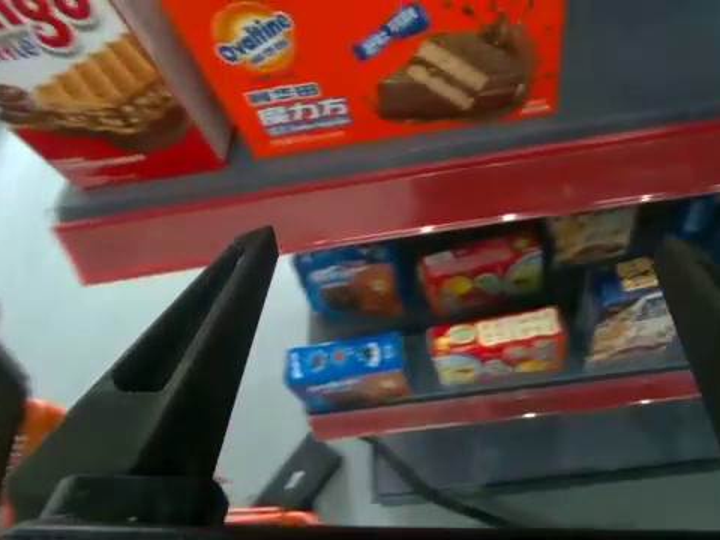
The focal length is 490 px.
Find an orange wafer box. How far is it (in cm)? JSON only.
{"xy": [333, 74], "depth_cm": 26.2}
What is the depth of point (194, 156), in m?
0.302
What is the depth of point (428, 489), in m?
0.996
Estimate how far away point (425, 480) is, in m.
1.008
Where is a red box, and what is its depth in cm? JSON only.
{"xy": [483, 350], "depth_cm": 58.4}
